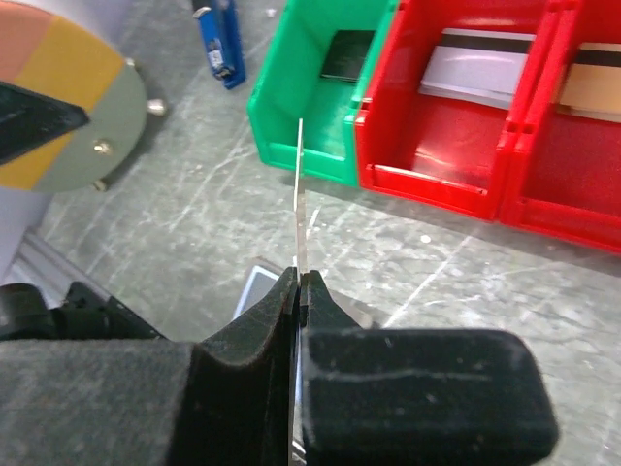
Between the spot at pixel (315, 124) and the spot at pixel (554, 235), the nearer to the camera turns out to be the spot at pixel (554, 235).
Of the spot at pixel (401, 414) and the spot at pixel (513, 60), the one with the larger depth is the spot at pixel (513, 60).
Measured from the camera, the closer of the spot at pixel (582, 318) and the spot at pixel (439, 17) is the spot at pixel (582, 318).
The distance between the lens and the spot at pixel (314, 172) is 0.375 m.
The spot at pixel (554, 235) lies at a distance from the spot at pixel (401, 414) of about 0.293 m.
